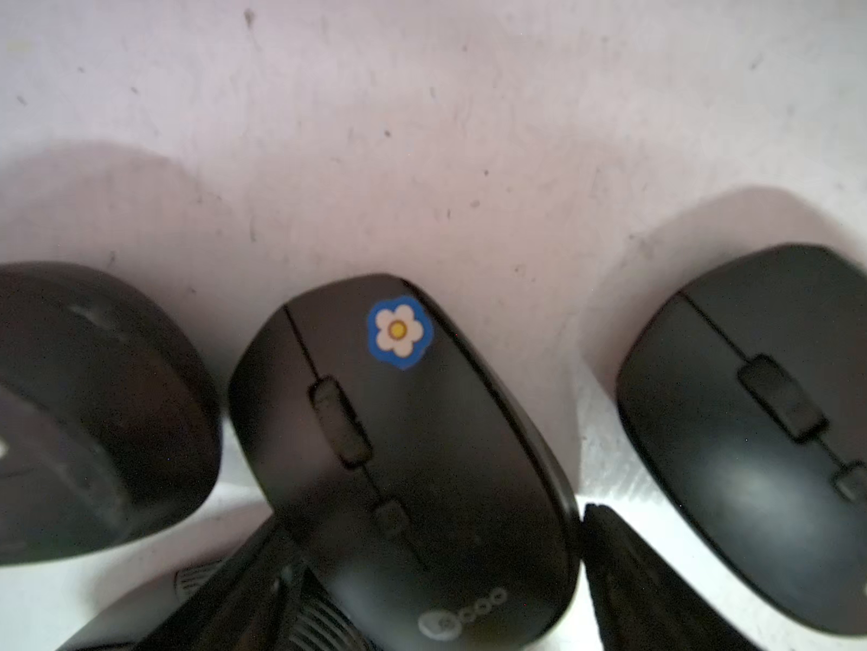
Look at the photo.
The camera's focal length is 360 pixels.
<question>Give me the in-plane correction for aiming the gripper at the black mouse @ 788,387.</question>
<answer>Correction is 68 millimeters to the right and 45 millimeters up.</answer>
